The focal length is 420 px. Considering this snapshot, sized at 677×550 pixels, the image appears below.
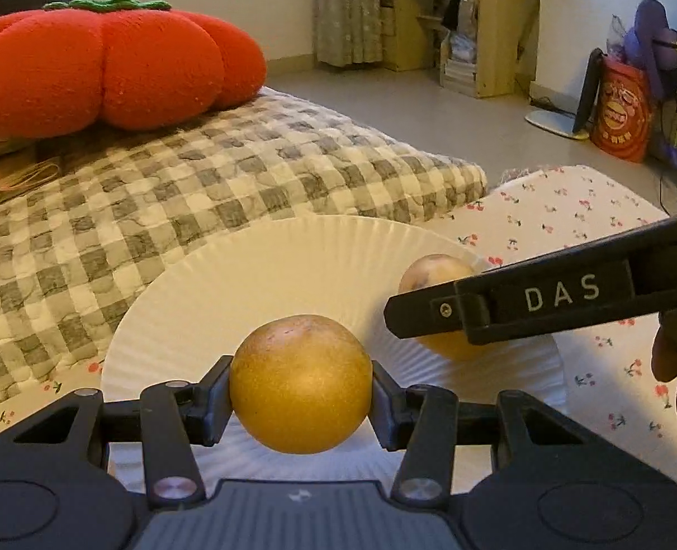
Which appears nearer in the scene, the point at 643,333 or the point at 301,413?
the point at 301,413

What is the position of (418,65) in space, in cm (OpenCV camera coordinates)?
(46.2, -114.5, 206.1)

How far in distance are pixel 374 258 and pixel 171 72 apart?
21.6 cm

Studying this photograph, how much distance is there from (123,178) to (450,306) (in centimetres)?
24.1

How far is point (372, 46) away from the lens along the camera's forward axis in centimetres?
195.5

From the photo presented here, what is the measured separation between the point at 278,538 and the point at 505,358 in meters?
0.16

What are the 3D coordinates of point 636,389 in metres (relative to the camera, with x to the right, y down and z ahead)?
(0.184, 0.069, 0.199)

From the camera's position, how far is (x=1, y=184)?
26.4 cm

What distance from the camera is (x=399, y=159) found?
1.039 ft

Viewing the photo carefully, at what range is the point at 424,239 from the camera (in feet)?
0.80

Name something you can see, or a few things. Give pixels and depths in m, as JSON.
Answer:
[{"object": "red tomato-shaped cushion", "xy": [93, 62], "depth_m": 0.240}, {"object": "golden fruit", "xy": [301, 383], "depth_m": 0.115}, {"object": "checked quilt", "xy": [143, 201], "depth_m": 0.241}, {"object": "white paper plate", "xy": [255, 269], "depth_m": 0.230}]

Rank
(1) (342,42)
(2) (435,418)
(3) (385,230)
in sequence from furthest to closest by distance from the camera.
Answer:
(1) (342,42) → (3) (385,230) → (2) (435,418)

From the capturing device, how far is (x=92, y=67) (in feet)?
0.79

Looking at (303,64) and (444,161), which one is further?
(303,64)

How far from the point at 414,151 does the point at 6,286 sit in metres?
0.32

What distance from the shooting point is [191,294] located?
8.20 inches

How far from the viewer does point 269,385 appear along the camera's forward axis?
0.12m

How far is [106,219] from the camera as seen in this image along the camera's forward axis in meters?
0.23
